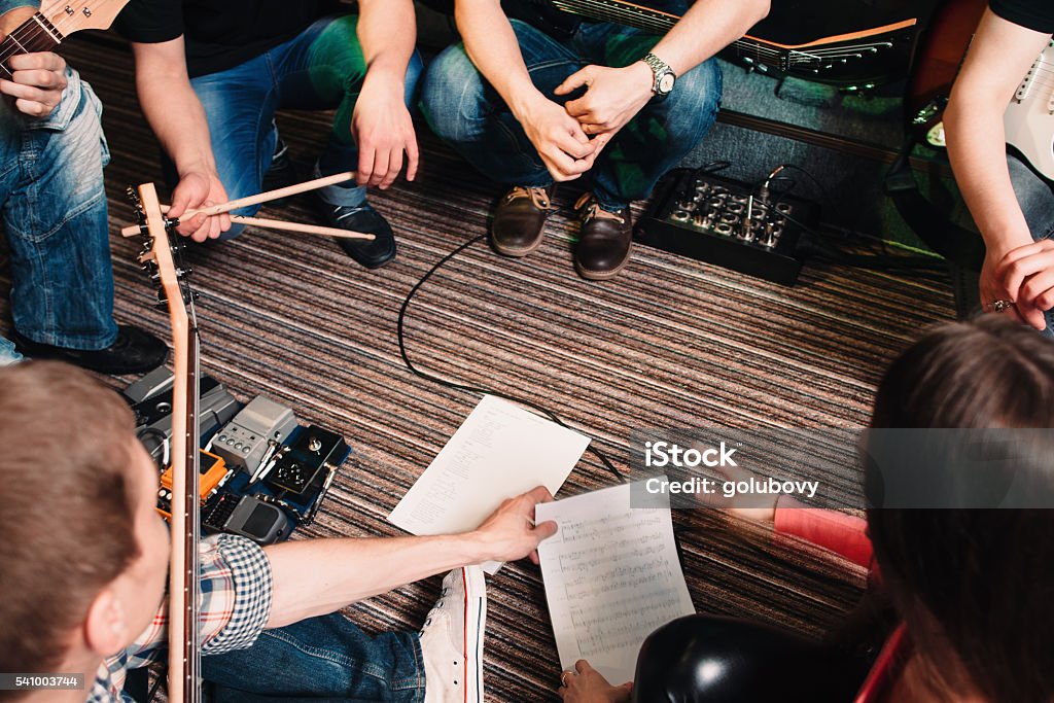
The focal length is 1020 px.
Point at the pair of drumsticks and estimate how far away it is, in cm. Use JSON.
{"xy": [273, 221], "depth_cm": 167.3}
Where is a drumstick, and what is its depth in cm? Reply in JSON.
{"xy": [275, 226], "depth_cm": 171.8}
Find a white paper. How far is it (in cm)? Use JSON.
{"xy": [609, 578], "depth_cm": 154.0}
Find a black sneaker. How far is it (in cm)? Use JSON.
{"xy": [107, 358], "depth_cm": 182.3}
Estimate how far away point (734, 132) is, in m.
2.15
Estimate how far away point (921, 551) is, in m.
0.97
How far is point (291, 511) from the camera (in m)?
1.64
